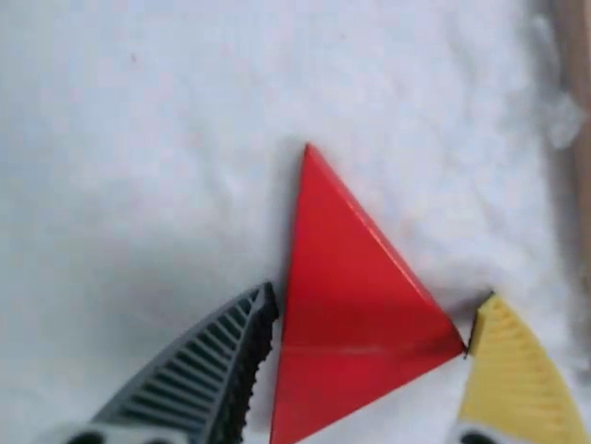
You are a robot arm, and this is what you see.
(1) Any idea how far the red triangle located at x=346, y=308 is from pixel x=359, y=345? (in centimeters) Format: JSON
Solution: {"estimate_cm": 1.2}
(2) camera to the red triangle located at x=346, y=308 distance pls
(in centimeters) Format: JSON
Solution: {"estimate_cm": 11.4}
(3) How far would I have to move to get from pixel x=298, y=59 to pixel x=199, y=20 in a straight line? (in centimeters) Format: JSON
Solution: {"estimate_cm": 2.4}
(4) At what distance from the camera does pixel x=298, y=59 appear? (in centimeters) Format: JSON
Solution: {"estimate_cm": 9.7}
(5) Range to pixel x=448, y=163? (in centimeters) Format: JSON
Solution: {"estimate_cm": 10.4}
